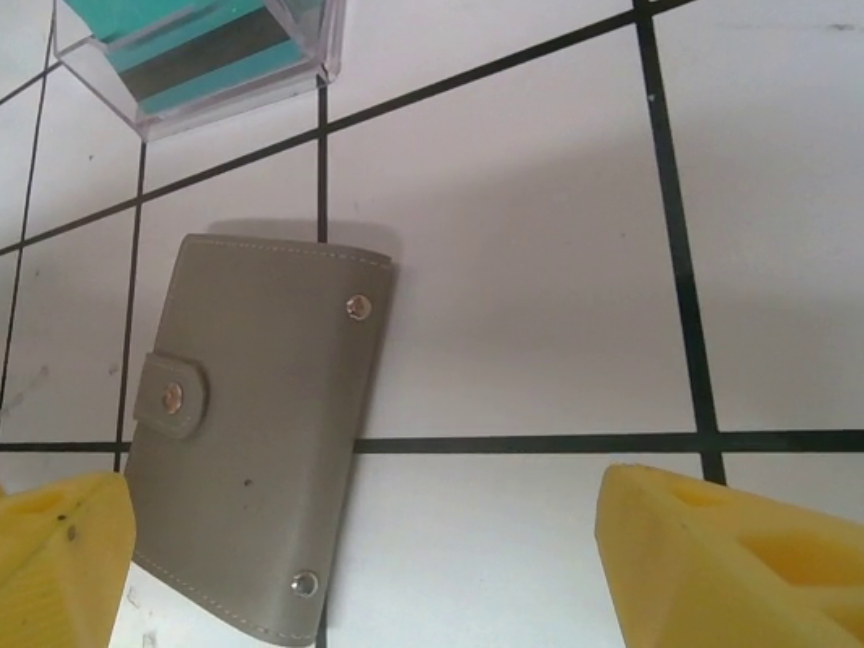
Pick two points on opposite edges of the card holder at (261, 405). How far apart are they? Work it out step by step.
Actual size ≈ 10.6 cm
Edges: (205, 610), (289, 240)
Size in pixels = √((289 − 205)² + (610 − 240)²) = 379 px
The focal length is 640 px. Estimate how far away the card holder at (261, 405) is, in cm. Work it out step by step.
Distance = focal length × actual size ÷ size in pixels = 640 × 10.6 ÷ 379 = 17.9 cm
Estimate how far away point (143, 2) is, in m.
0.217
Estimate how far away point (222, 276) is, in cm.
20.3
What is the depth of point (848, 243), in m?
0.120
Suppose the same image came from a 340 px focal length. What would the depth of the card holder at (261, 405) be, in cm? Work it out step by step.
Distance = focal length × actual size ÷ size in pixels = 340 × 10.6 ÷ 379 = 9.5 cm
